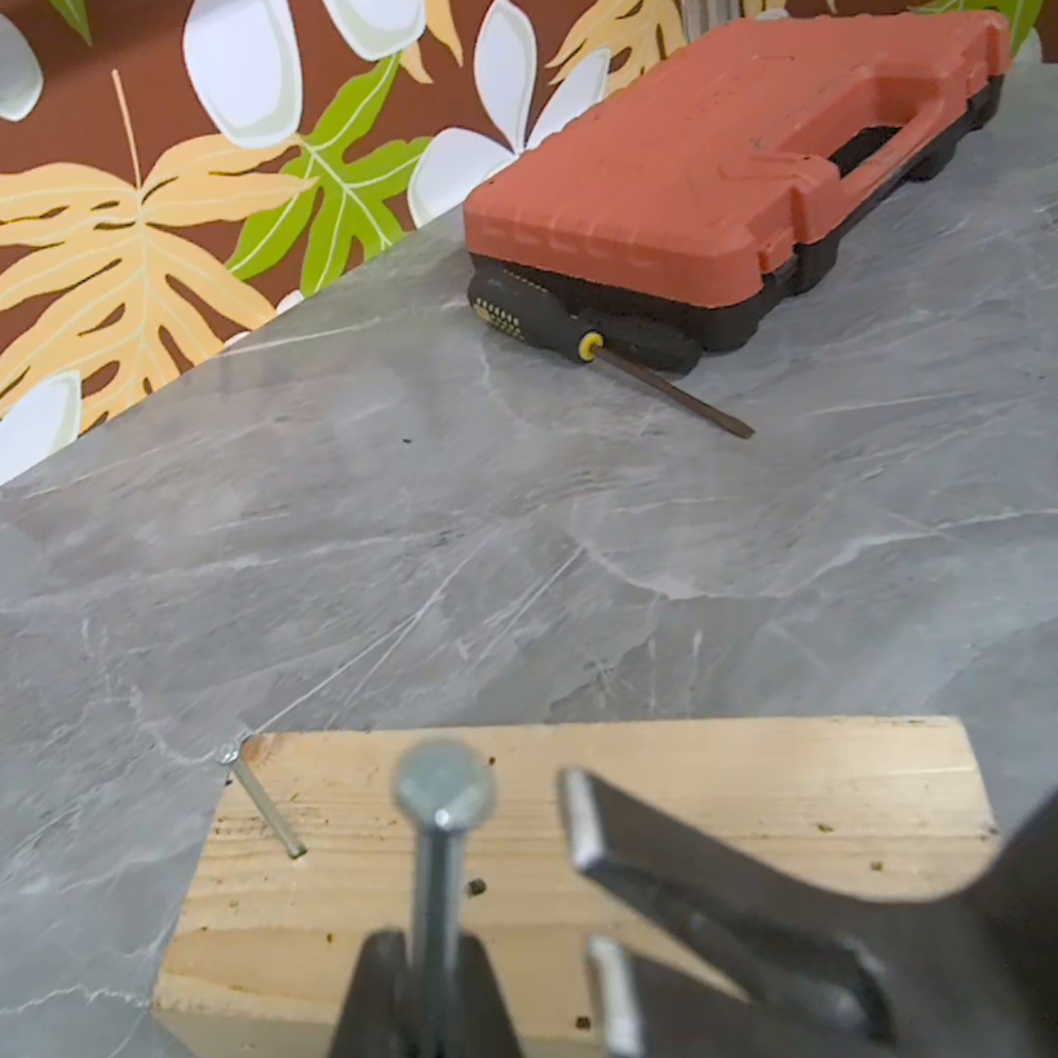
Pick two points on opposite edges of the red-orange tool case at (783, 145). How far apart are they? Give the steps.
Physical size ≈ 27.9 cm
Edge pixels: (562, 297), (979, 12)
Size in the image = √((979 − 562)² + (297 − 12)²) = 505 px
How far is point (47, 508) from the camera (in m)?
0.50
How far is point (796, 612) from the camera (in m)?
0.30
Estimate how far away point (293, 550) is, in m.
0.41
